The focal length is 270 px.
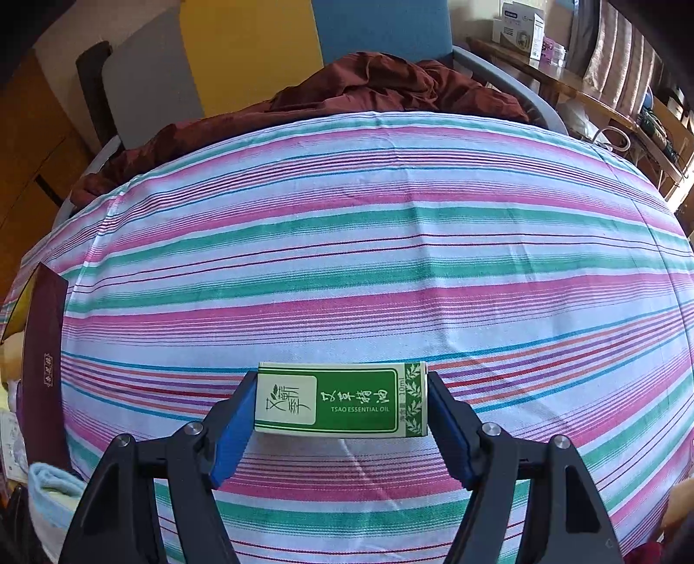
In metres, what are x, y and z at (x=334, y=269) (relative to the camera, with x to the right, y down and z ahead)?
(-0.004, -0.019, 0.159)

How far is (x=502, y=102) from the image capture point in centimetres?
29.3

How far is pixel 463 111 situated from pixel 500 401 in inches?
17.73

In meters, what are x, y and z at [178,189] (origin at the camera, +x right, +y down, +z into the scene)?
(-0.171, -0.117, 0.222)

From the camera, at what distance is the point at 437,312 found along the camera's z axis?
139 mm

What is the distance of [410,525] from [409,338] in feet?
0.33

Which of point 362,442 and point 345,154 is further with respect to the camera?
point 345,154

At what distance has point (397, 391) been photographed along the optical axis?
0.10 m

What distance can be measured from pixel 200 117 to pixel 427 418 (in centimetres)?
92.1

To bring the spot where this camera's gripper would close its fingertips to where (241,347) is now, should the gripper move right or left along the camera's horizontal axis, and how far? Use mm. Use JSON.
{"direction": "left", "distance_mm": 58}

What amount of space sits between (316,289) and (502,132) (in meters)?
0.27

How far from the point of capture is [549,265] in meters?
0.14

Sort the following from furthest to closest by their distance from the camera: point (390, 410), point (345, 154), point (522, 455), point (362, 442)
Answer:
point (345, 154), point (362, 442), point (390, 410), point (522, 455)

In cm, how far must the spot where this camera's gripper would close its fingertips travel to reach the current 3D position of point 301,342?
3.0

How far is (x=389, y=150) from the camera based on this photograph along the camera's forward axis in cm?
20.4

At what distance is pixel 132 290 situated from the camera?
172mm

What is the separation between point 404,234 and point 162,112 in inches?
36.06

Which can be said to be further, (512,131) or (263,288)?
(512,131)

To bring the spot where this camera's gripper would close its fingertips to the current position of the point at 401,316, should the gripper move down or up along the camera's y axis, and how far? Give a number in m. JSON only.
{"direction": "up", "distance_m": 0.028}

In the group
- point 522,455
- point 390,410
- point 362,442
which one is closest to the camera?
point 522,455

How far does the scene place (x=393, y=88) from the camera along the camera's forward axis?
33.4 cm

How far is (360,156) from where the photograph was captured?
20.4cm

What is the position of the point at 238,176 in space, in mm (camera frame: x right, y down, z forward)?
(-94, -114, 212)

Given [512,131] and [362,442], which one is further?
[512,131]

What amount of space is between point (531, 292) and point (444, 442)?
11.5 centimetres

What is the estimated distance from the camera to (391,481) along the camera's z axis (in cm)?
10.5

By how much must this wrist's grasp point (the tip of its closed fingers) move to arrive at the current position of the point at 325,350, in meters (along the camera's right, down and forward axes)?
(-0.010, -0.011, 0.009)
